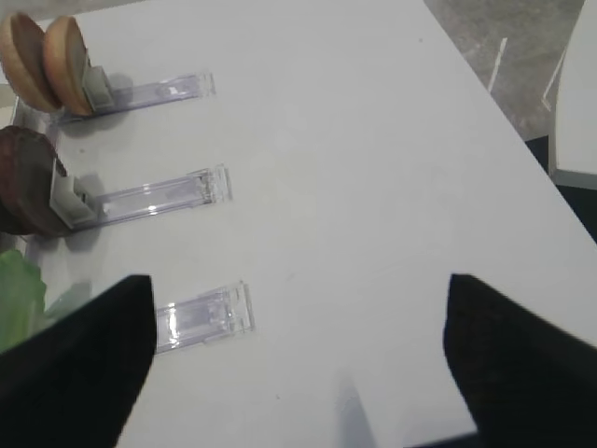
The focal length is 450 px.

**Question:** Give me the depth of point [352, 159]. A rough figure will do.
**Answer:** about 42 cm

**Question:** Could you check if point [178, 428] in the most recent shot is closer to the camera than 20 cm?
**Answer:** nope

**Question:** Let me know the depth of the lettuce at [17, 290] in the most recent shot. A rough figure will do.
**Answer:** about 29 cm

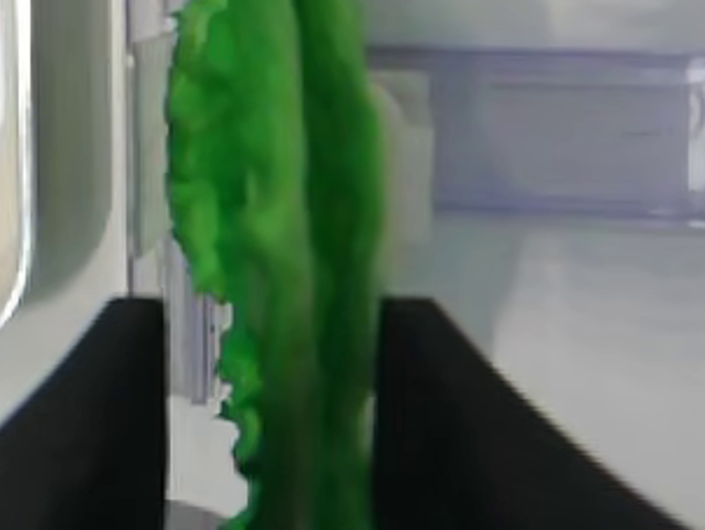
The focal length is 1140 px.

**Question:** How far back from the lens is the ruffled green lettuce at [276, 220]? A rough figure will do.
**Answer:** about 11 cm

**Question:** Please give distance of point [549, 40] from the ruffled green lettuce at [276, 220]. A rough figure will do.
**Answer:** about 13 cm

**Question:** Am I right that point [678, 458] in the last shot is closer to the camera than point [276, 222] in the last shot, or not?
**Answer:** nope

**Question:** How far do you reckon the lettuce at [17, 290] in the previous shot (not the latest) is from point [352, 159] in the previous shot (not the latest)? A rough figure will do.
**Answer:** about 28 cm

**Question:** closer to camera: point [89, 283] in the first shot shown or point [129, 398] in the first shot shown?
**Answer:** point [129, 398] in the first shot shown

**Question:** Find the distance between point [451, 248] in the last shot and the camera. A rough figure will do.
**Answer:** about 23 cm

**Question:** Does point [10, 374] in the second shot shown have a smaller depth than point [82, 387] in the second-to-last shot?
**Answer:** nope

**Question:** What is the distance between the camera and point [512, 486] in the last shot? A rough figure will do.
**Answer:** about 8 cm

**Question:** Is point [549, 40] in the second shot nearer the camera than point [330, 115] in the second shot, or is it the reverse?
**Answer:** point [330, 115] in the second shot

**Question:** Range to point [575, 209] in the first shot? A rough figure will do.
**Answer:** about 47 cm

